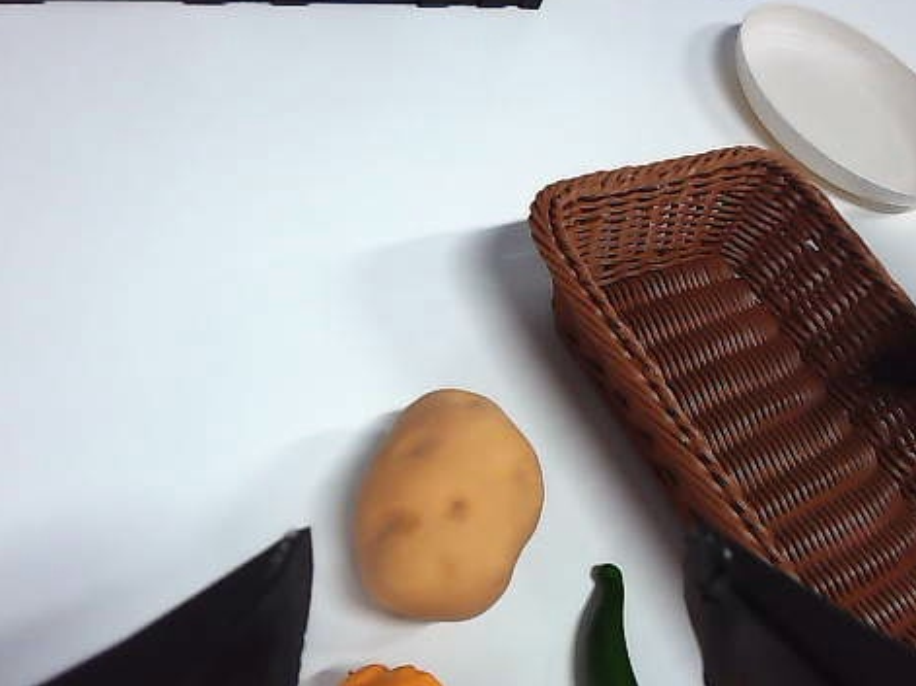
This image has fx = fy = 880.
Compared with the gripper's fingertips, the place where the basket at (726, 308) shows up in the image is higher.
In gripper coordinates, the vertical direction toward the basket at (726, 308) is down.
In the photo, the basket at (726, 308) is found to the right of the gripper.
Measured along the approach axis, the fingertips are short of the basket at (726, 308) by 0.35 metres.
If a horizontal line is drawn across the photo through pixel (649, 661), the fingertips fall above it.
